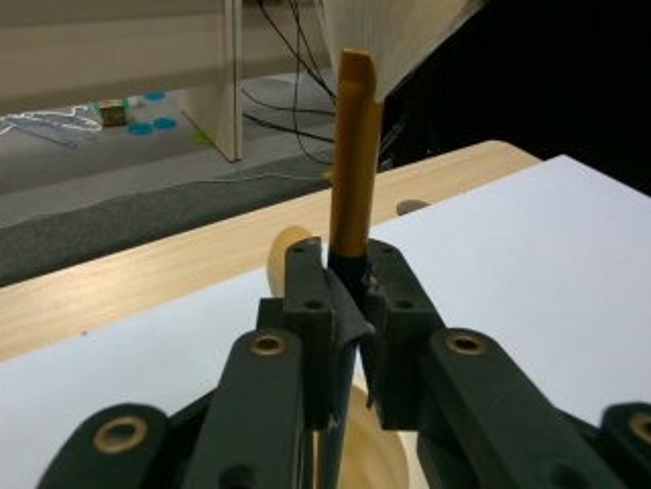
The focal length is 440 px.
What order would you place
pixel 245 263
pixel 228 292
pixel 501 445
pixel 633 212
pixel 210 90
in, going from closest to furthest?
pixel 501 445, pixel 228 292, pixel 245 263, pixel 633 212, pixel 210 90

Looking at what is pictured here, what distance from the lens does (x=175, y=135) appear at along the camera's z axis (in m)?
1.894

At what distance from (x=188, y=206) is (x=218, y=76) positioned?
18.33 inches

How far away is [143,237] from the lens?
4.562 ft

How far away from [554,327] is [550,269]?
0.233 feet

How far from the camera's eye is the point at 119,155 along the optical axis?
173.1 centimetres

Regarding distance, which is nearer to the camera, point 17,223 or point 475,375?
point 475,375

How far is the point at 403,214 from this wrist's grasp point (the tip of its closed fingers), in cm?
38.6

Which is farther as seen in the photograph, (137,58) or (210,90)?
(210,90)

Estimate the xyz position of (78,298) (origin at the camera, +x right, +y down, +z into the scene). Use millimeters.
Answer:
(-204, 45, 354)

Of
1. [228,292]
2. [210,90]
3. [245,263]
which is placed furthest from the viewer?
[210,90]

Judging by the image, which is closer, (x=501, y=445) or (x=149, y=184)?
(x=501, y=445)

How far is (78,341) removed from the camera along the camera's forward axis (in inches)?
11.77

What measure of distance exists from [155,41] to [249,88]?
3.154 ft

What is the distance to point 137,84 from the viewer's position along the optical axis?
4.581 feet

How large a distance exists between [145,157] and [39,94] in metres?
0.498

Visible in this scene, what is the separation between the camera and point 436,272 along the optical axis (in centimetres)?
39.4

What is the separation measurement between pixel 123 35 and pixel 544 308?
4.530ft

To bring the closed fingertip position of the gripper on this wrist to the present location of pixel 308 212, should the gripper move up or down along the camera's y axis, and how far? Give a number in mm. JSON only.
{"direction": "up", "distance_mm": 41}

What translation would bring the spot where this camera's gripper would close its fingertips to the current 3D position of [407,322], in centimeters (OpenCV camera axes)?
(1.1, 0.6, -3.6)

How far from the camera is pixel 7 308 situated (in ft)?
1.105

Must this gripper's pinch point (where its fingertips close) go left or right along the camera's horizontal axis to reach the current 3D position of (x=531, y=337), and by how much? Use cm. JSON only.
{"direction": "right", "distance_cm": 15.6}

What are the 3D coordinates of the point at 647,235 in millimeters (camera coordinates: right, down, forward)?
(331, -9, 467)

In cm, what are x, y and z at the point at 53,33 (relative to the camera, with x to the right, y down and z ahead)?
(-76.2, -59.1, 119.4)

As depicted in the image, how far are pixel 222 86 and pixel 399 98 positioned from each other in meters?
0.649

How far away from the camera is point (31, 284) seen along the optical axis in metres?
0.358

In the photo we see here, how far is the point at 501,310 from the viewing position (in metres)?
0.367
